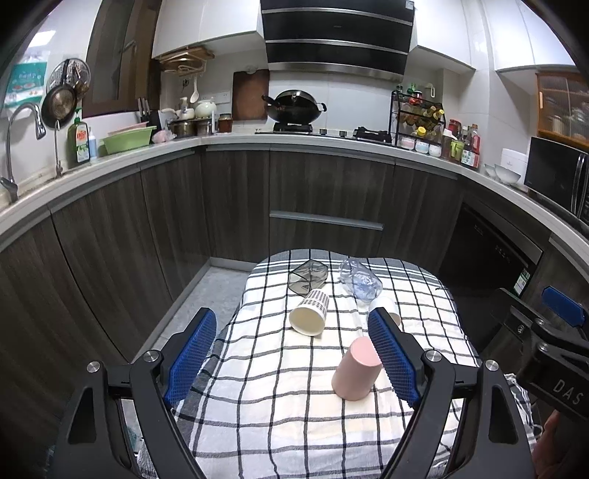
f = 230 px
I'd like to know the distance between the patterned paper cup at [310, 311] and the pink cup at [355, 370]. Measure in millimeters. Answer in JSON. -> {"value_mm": 159}
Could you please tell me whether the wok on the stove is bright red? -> No, the wok on the stove is black.
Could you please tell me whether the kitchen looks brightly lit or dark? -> The kitchen looks brightly lit.
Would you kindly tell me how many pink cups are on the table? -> One pink cup.
